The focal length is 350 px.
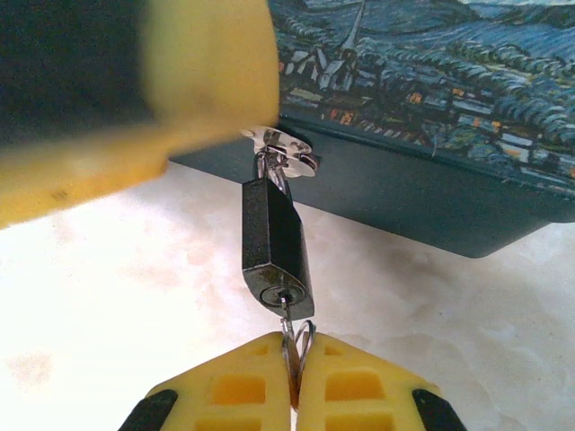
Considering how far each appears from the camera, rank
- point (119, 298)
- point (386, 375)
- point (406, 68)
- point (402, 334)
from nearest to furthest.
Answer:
point (386, 375) → point (406, 68) → point (402, 334) → point (119, 298)

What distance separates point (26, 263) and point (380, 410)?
18.5 centimetres

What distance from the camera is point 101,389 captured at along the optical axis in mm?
150

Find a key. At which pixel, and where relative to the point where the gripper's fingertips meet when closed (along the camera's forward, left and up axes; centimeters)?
[287, 316], offset (-0.8, 0.1, 1.2)

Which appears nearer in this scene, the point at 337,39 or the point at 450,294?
the point at 337,39

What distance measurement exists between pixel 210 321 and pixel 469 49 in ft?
0.440

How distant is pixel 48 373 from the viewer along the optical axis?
0.155 m

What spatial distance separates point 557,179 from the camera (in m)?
0.078

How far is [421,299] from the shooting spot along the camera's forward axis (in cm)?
14.3

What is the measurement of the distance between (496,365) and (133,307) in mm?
152

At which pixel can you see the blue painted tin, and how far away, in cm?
[431,100], 8.6 cm

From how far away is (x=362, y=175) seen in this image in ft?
0.349

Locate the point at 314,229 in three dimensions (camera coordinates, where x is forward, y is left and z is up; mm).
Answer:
(158, -12, -5)

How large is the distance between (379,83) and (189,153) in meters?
0.094

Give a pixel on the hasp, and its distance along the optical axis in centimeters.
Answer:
(283, 149), 10.1 centimeters

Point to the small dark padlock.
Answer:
[277,241]

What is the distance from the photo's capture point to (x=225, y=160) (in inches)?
5.78

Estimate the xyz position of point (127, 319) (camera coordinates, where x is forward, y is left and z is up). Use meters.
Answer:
(0.158, 0.072, -0.045)

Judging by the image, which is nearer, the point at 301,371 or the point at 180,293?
the point at 301,371

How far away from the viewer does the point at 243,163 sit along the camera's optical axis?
0.143 metres

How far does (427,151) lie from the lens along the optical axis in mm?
83
